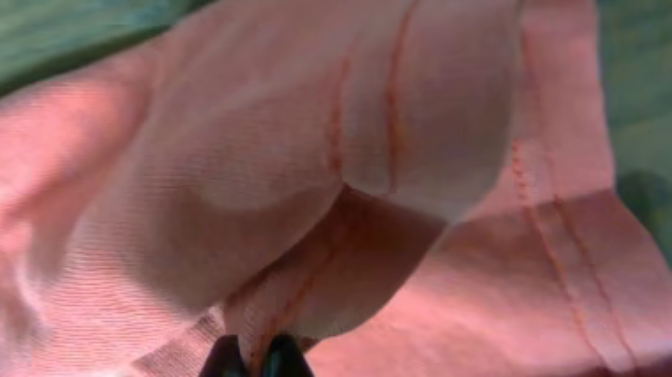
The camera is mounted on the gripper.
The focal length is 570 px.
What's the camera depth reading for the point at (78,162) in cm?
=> The point at (78,162) lies at roughly 12.3 cm from the camera.
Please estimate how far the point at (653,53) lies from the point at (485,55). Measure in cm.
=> The actual distance between the point at (653,53) and the point at (485,55) is close to 4.1 cm.
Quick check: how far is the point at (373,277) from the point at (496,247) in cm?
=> The estimated distance from the point at (496,247) to the point at (373,277) is 2.8 cm.
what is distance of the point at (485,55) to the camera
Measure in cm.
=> The z-distance from the camera to the point at (485,55) is 10.0 cm.
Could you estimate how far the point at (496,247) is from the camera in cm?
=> Relative to the camera, the point at (496,247) sits at a depth of 13.1 cm.
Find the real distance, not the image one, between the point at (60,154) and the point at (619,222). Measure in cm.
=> From the point at (60,154) to the point at (619,222) it is 12.2 cm.
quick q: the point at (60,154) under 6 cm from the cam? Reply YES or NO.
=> NO
